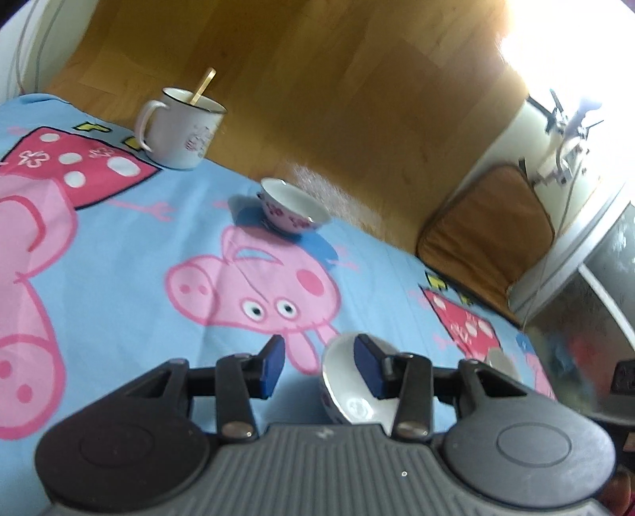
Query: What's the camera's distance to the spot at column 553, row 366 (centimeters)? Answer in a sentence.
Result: The depth of the spot at column 553, row 366 is 60.5 cm.
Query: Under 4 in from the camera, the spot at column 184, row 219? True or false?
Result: False
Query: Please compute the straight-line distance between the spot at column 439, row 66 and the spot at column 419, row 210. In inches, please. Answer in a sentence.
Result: Measured point to point, the spot at column 439, row 66 and the spot at column 419, row 210 are 11.3 in apart.
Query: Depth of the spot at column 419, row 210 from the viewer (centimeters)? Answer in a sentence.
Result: The spot at column 419, row 210 appears at a camera distance of 56.3 cm.
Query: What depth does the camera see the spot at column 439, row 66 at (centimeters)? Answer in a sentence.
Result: The spot at column 439, row 66 is at a depth of 37.2 cm.
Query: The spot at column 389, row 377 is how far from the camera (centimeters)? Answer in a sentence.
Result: Seen from the camera, the spot at column 389, row 377 lies at a depth of 9.6 cm.
